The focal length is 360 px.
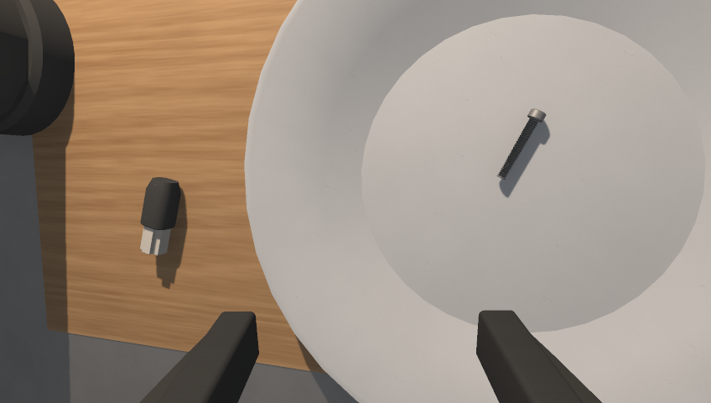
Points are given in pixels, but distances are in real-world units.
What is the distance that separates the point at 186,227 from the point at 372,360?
0.12 meters

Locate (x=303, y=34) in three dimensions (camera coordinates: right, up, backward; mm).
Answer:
(-22, 70, -152)

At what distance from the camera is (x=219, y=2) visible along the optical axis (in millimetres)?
182

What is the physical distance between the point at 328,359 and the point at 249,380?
2.63 inches

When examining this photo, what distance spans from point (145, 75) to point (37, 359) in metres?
0.20

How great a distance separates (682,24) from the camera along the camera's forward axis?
0.427 feet

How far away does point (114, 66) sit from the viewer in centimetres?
20.1

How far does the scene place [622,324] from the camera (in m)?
0.15

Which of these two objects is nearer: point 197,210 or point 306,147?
point 306,147

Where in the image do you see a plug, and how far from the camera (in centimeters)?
(159,214), 18.7 centimeters

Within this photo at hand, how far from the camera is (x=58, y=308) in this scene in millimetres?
229

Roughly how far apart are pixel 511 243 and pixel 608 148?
53 mm

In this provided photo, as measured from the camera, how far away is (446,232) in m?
0.16

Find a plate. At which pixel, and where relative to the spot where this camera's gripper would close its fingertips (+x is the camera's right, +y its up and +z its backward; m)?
(457, 239), offset (0.042, 0.017, -0.067)

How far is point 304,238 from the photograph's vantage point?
0.547 ft

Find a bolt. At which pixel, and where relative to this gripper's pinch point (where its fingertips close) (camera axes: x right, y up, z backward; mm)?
[522,139], offset (65, 59, -53)

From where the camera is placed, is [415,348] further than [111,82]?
No

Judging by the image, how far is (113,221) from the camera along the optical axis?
21.2cm

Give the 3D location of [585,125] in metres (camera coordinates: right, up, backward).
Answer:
(0.092, 0.030, -0.144)

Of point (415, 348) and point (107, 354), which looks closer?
point (415, 348)
